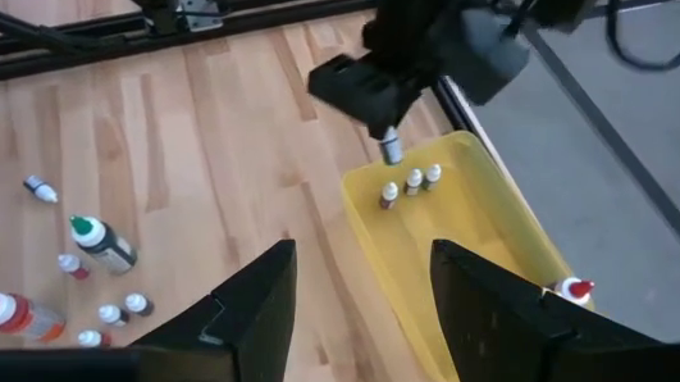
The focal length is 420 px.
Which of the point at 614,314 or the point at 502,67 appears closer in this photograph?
the point at 502,67

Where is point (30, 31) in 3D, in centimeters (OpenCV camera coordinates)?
(-42.7, -21.9, 56.1)

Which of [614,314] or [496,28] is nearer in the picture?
[496,28]

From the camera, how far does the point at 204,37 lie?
0.67 metres

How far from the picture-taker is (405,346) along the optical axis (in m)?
0.47

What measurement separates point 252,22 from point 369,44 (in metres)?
0.43

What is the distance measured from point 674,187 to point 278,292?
6.600 ft

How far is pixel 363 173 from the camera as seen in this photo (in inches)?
19.82

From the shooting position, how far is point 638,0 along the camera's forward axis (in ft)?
7.09

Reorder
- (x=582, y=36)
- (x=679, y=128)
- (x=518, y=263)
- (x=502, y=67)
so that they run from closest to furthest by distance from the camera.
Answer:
(x=502, y=67)
(x=518, y=263)
(x=679, y=128)
(x=582, y=36)

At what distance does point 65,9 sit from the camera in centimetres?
68.0

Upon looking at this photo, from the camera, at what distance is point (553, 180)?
1598mm

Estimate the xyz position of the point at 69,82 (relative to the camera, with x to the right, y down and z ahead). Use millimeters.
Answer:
(-405, -162, 614)

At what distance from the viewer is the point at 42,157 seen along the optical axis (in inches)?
21.71

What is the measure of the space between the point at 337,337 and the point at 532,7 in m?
0.37

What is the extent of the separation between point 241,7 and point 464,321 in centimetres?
71.6

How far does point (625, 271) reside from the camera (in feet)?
4.71

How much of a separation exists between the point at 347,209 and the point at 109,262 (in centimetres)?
27.5

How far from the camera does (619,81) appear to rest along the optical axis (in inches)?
73.75

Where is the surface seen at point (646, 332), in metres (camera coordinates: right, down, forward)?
(0.977, 0.452, 1.336)

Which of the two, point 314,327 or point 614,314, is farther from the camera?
point 614,314

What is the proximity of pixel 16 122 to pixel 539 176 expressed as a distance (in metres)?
1.60

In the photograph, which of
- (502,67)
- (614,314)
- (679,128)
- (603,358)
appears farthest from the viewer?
(679,128)
